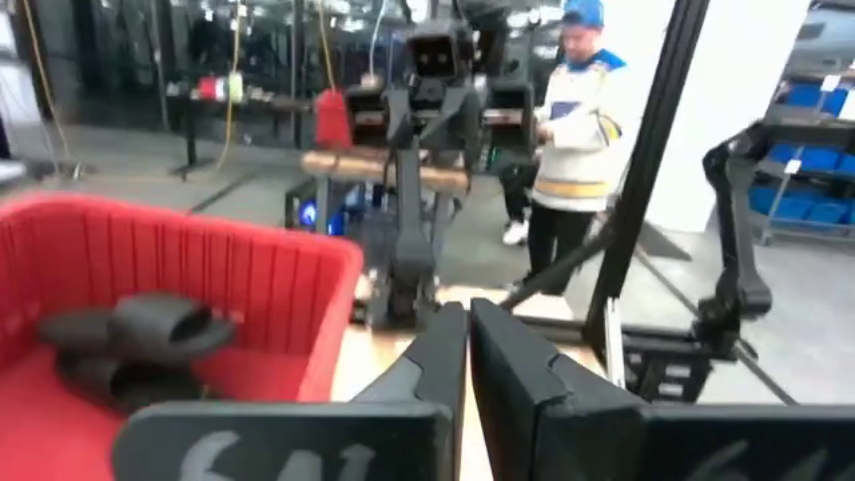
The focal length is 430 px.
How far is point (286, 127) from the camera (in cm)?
474.7
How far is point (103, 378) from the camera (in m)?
0.509
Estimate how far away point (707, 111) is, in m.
4.210
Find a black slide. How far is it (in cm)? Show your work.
Position in the image: (162, 328)
Edges: (133, 359), (141, 294)
Apparent size = √((141 - 133)² + (359 - 294)²) = 65 px
Physical size ≈ 7.8 cm
Distance = focal length × physical size / apparent size = 430 × 7.8 / 65 = 51.6 cm
